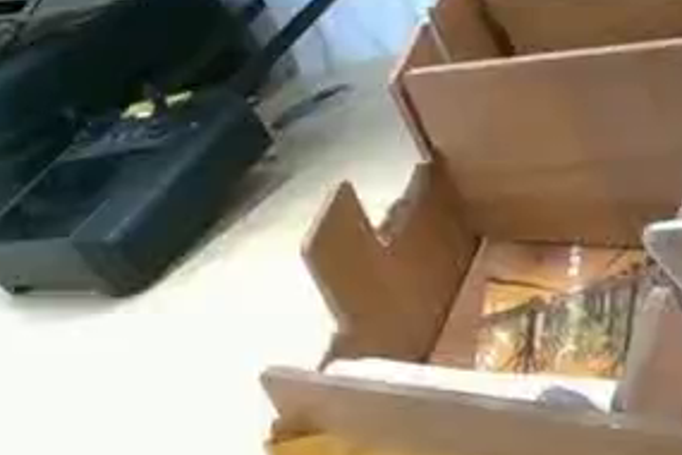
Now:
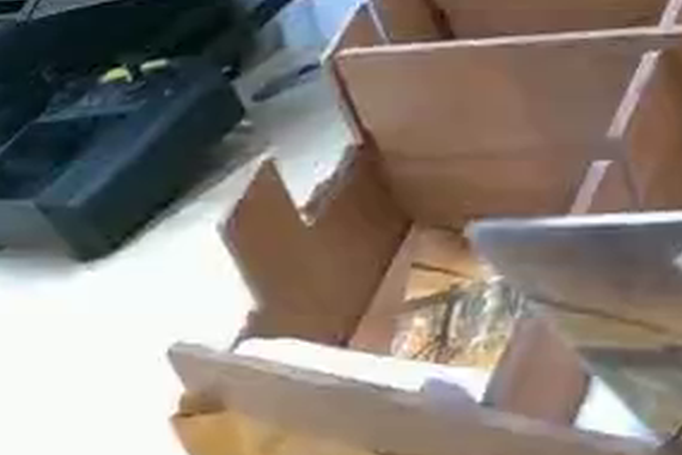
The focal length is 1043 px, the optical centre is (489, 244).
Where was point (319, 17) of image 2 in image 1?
[332, 44]
